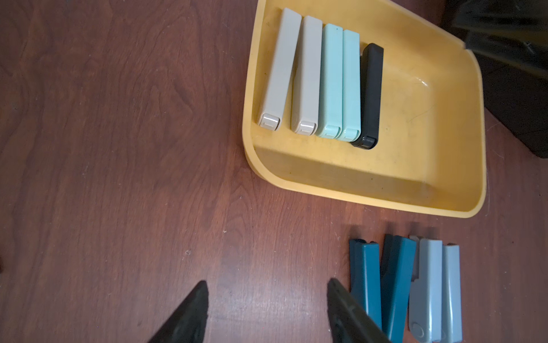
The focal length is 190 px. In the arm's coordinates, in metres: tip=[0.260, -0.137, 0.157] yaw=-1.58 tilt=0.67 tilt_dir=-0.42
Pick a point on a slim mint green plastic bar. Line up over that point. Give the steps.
Slim mint green plastic bar: at (330, 118)
Going straight down, the gripper lands at: (234, 234)
Error right in the picture ≈ 0.112 m
Error up in the picture ≈ 0.135 m
Picture right, in the arm's axes = (cos(yaw), sin(yaw)) = (cos(-1.58), sin(-1.58)) = (-0.009, -1.000)
Picture up, in the arm's axes = (-sin(yaw), cos(yaw)) = (1.000, -0.009)
Move = error right * picture right + error up * picture up = 0.112 * (-0.009, -1.000) + 0.135 * (1.000, -0.009) = (0.134, -0.113) m
New position = tip + move = (0.260, -0.137) + (0.134, -0.113) = (0.394, -0.250) m
Length of the move = sqrt(0.134^2 + (-0.113)^2) = 0.175 m
Lined up to begin with (within 0.02 m)? 0.175 >= 0.02, so no
